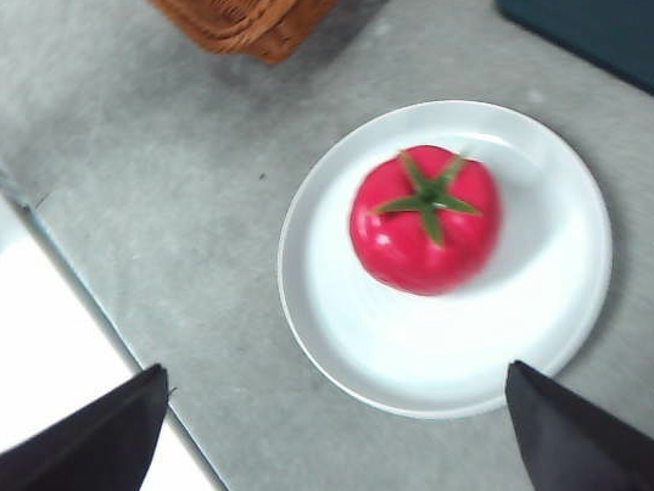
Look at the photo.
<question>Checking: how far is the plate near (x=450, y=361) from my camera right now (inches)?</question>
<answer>Approx. 11.7 in.</answer>
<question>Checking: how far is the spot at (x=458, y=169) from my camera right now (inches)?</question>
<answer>Approx. 10.8 in.</answer>
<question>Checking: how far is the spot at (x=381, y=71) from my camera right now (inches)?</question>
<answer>Approx. 15.0 in.</answer>
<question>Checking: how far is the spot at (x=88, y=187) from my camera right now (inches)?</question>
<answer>Approx. 18.0 in.</answer>
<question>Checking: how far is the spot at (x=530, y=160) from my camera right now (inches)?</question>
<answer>Approx. 12.3 in.</answer>
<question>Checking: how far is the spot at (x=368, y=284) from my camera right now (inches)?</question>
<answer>Approx. 13.0 in.</answer>
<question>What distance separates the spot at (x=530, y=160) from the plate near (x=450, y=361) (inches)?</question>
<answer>Approx. 4.9 in.</answer>
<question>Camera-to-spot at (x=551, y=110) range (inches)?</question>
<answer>Approx. 12.8 in.</answer>
